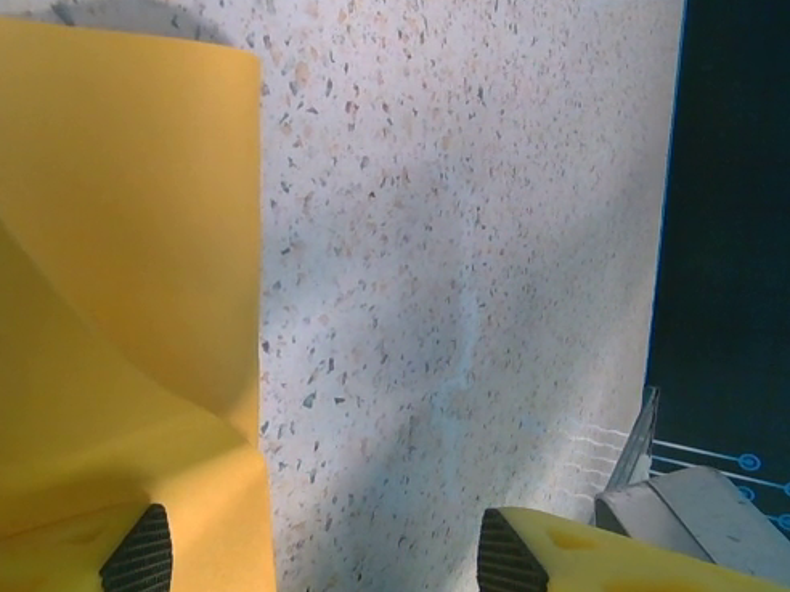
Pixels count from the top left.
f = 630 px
- Relative to my fingertips, how far to the side is the plane at (x=44, y=243)?
A. 3.6 cm right B. 3.6 cm left
- B
